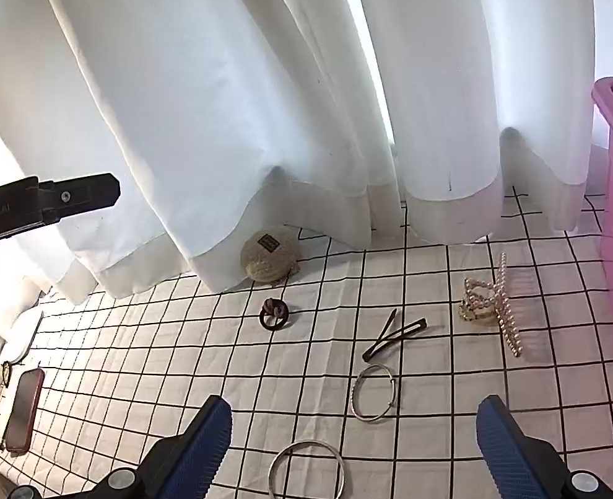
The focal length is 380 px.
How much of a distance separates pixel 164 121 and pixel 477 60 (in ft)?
0.989

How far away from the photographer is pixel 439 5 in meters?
0.231

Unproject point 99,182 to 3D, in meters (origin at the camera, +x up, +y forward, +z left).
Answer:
(0.039, 0.177, 0.109)

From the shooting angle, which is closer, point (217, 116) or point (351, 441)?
point (351, 441)

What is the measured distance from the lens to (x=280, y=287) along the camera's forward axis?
0.453 metres

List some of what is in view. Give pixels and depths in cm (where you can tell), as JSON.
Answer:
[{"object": "white curtain", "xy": [291, 74], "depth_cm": 31.9}, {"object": "checked tablecloth", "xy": [116, 334], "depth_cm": 52.2}, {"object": "bangle", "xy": [306, 480]}]

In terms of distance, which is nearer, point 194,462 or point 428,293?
point 194,462

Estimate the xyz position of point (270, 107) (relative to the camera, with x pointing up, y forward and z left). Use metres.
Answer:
(0.162, 0.413, 0.043)

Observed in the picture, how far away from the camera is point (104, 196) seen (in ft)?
0.594

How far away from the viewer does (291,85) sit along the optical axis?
0.336 m

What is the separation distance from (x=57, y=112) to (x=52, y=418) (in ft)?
1.446

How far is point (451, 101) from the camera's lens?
0.935 feet

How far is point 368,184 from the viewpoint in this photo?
39.9 cm

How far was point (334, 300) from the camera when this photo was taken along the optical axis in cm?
40.7

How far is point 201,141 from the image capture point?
0.404 meters

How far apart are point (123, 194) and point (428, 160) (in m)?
0.393

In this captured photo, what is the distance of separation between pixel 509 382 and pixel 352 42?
325 mm

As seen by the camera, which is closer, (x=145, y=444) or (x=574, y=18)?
(x=574, y=18)
